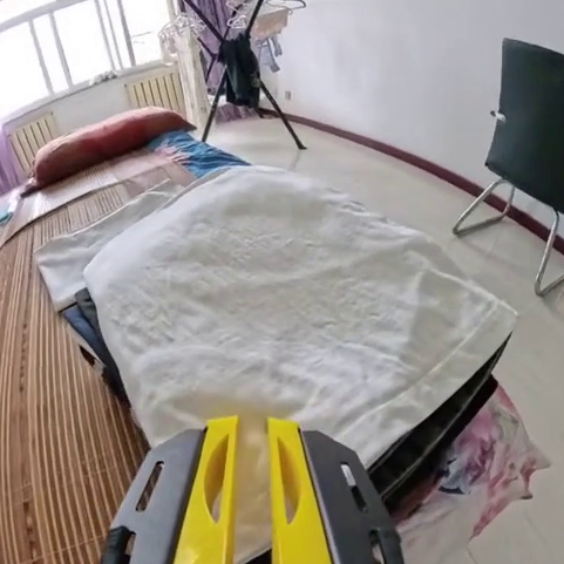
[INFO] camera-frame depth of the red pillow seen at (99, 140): 137.4 cm
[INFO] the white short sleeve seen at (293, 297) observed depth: 27.1 cm
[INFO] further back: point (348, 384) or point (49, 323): point (49, 323)
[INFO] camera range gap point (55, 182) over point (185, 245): 96.1 cm
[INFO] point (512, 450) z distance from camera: 29.9 cm
